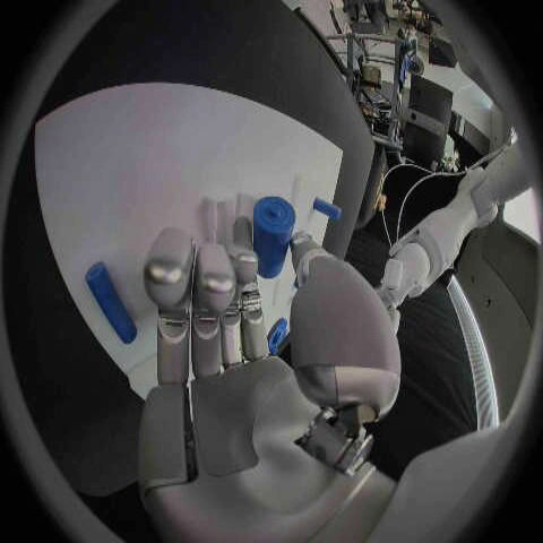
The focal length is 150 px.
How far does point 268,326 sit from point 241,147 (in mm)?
244

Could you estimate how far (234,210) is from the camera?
127mm

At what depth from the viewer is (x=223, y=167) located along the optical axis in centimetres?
10.3

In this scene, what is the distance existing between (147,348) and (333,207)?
25.8 centimetres

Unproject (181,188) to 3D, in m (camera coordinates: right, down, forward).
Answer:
(-0.058, -0.045, 0.088)

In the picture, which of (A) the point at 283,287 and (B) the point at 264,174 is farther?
(A) the point at 283,287

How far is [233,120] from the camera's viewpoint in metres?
0.09

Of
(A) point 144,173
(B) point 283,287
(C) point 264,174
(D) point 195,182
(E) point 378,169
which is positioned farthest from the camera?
(E) point 378,169

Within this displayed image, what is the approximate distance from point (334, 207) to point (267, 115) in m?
0.14

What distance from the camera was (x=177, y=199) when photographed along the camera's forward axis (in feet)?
0.29

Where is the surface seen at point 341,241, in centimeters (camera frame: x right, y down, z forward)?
(25.8, -8.2, 49.2)

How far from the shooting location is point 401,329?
3.196 feet

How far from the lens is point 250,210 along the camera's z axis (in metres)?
0.14

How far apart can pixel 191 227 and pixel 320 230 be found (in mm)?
254

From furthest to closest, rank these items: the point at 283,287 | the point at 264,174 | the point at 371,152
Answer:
the point at 371,152
the point at 283,287
the point at 264,174

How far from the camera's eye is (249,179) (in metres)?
0.12

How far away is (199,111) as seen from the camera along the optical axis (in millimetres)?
72

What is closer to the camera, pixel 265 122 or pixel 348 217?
pixel 265 122

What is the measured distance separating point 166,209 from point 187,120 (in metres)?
0.05

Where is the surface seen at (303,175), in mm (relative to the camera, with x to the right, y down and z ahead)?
(47, -98, 178)

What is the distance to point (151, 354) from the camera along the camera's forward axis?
0.11 m

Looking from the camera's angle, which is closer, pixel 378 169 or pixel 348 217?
pixel 348 217

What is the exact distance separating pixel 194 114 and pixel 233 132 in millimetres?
33
